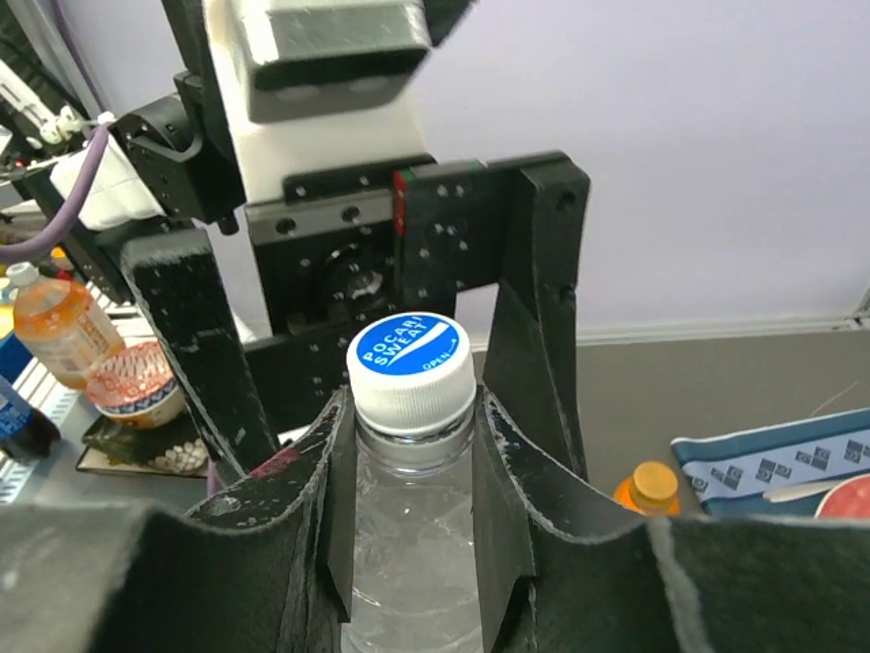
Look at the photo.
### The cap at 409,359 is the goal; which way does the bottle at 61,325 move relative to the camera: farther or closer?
closer

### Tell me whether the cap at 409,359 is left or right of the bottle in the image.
right

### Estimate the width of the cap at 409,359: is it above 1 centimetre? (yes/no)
Yes.

